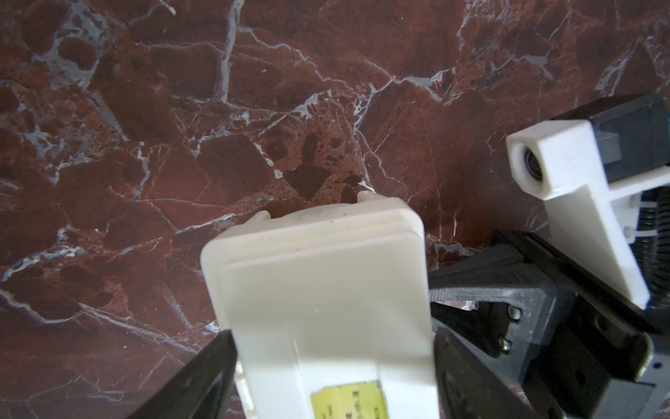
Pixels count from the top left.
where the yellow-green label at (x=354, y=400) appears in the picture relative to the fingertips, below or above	below
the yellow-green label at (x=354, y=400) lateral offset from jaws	right 0.8 centimetres
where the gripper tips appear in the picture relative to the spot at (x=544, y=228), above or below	below
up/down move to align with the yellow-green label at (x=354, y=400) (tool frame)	down 1.3 centimetres
